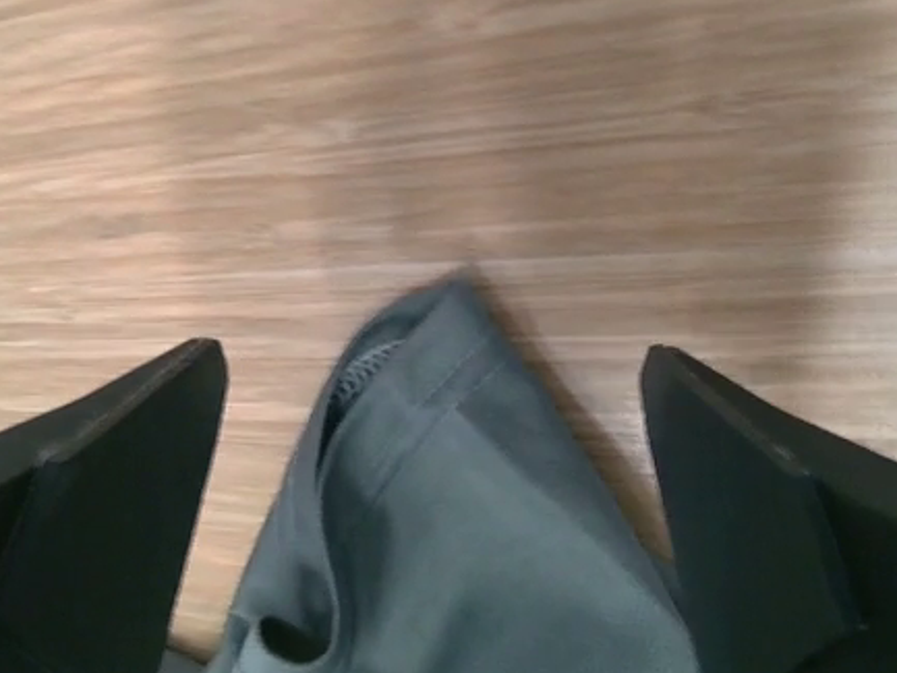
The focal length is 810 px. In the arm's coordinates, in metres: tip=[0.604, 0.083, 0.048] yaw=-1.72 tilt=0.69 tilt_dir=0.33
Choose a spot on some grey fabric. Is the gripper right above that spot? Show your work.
Grey fabric: at (450, 593)
Spot straight below the gripper: (467, 315)
Error right in the image ≈ -0.004 m
Error up in the image ≈ -0.070 m
Image right, in the arm's axes = (cos(yaw), sin(yaw)) = (cos(-1.72), sin(-1.72)) = (-0.149, -0.989)
Image up, in the arm's axes = (-sin(yaw), cos(yaw)) = (0.989, -0.149)
Move = error right * image right + error up * image up = -0.004 * (-0.149, -0.989) + (-0.070) * (0.989, -0.149) = (-0.069, 0.014) m
Target = tip + move = (0.604, 0.083) + (-0.069, 0.014) = (0.535, 0.097) m
Length of the move = sqrt((-0.069)^2 + 0.014^2) = 0.070 m
Lined up (within 0.02 m)? 0.070 >= 0.02, so no
